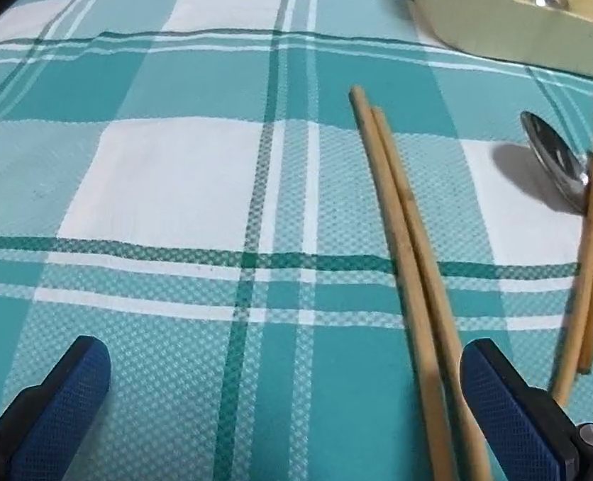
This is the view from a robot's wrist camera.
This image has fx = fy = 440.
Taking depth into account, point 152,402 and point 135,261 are 54 millimetres apart.
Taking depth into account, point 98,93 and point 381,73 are 160 millimetres apart.
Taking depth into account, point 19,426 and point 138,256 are 92 millimetres apart.
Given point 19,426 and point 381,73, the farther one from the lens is point 381,73.
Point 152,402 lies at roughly 124 millimetres from the camera.
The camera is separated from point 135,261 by 154 millimetres.
